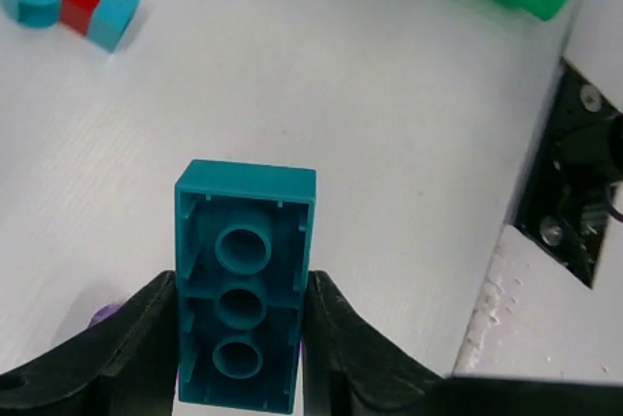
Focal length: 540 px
From one end to the other, the teal brick at (241, 284) is roughly 6.3 cm.
The teal brick at (241, 284) is approximately 3.1 cm in width.
